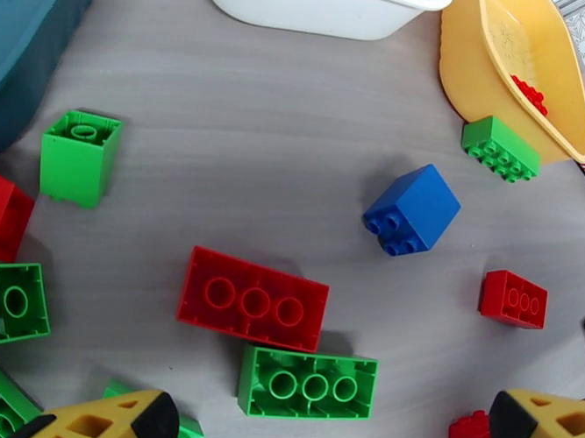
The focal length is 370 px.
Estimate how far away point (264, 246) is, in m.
0.18
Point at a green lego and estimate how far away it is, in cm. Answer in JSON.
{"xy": [80, 145], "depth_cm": 11.9}
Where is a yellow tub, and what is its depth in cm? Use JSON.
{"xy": [502, 31], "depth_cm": 31.9}
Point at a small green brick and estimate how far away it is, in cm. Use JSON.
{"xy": [489, 140], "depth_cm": 23.5}
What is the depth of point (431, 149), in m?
0.25
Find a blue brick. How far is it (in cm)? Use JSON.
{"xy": [414, 212], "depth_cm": 18.9}
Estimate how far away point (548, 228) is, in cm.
32.0
